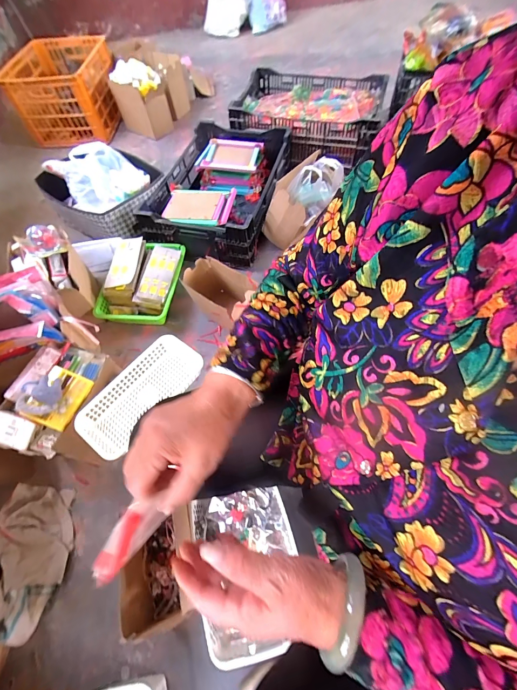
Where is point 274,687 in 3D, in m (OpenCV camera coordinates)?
(0.017, 0.364, 0.320)

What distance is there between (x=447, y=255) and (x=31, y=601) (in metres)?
0.969

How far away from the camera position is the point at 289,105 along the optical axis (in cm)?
132.3

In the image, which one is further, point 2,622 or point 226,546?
point 2,622

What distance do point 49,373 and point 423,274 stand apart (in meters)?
0.724

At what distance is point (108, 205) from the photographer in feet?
3.987

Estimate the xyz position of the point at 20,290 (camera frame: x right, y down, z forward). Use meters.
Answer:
(-0.543, -0.125, 0.688)

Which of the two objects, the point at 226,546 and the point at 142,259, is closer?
the point at 226,546

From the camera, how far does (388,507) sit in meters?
0.222

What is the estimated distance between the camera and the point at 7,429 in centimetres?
61.5

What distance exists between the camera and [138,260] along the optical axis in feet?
3.389

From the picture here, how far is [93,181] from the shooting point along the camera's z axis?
1.167 m

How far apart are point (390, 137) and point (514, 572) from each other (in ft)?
0.892

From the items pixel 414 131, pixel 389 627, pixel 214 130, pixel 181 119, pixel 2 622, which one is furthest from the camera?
pixel 181 119

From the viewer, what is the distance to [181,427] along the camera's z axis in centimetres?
25.4

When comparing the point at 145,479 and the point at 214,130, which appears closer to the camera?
the point at 145,479

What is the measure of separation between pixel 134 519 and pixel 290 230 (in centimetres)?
99.2

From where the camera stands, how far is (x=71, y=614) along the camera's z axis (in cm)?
65.6

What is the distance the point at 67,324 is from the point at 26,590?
59.3 centimetres

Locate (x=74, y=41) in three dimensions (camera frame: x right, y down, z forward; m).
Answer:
(-1.120, -1.842, 1.832)

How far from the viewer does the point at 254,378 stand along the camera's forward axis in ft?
0.983

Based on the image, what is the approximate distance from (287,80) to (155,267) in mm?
1206

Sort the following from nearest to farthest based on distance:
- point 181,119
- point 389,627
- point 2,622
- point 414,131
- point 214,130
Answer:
point 414,131 < point 389,627 < point 2,622 < point 214,130 < point 181,119
